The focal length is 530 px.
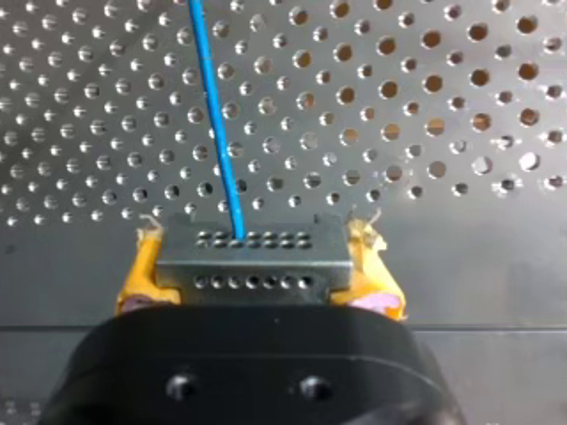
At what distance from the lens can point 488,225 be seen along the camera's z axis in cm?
26.0

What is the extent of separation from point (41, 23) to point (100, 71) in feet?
0.14

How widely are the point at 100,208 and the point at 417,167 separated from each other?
17.9 centimetres

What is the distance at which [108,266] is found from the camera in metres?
0.31

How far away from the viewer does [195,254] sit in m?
0.12

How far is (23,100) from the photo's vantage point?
30.5cm

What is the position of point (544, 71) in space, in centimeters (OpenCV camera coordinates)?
(11.5, -6.2, 24.3)

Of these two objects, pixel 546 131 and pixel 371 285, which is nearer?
pixel 371 285

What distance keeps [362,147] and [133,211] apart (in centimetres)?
13.4

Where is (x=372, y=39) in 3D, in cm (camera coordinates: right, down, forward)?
(4.2, -8.2, 25.6)

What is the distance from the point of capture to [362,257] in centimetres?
12.7

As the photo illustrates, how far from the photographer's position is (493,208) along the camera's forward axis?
0.26m

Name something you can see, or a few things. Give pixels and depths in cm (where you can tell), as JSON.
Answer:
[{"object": "blue cable", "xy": [215, 114]}, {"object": "grey connector block", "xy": [250, 275], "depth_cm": 11.6}]

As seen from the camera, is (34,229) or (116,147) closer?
(116,147)

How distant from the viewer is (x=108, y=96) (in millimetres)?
292

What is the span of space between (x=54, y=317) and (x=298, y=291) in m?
0.26

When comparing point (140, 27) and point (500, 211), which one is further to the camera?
point (140, 27)

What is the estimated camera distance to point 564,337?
10.28 inches
